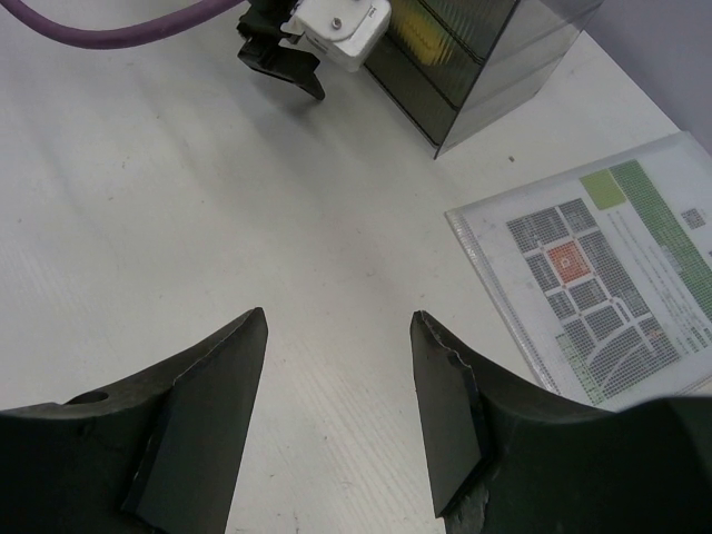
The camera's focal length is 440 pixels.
What's the spatial distance between pixel (515, 412) and pixel (152, 272)? Use cm. Roughly is fine. Spell it out.
=> Thirty-two centimetres.
Which has the larger distance to the camera, pixel (168, 290) or pixel (591, 243)?
=> Pixel (591, 243).
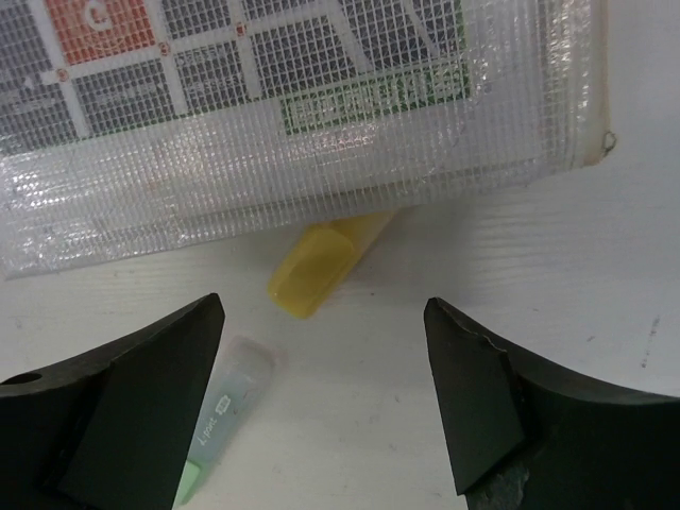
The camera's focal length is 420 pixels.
What's the spatial distance between pixel (80, 456) and pixel (13, 221)? Use cm. Roughly is fine. Spell it out.
=> Fourteen centimetres.
Which has the larger distance to the camera, pixel (347, 149) or pixel (605, 367)?
=> Pixel (605, 367).
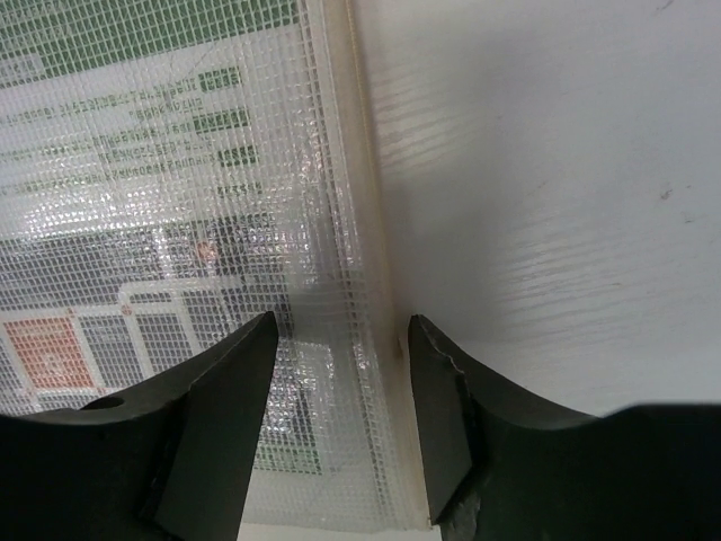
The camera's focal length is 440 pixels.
What's the spatial distance between pixel (559, 296) and pixel (143, 514)? Use cm. Roughly is fine. Spell it out.
=> Twelve centimetres.
Which has the larger distance to the camera, pixel (143, 514) or pixel (549, 311)?
=> Pixel (549, 311).
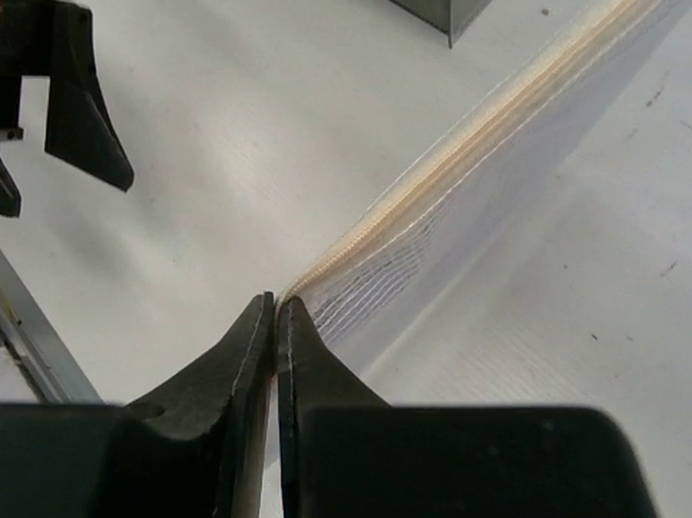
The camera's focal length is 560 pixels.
What's the spatial distance between pixel (576, 391) and pixel (9, 232)? Use cm. Roughly is fine. Spell it out.
=> Forty-nine centimetres.
Which has the larger distance to the camera, pixel (576, 391) or pixel (9, 232)?
=> Pixel (9, 232).
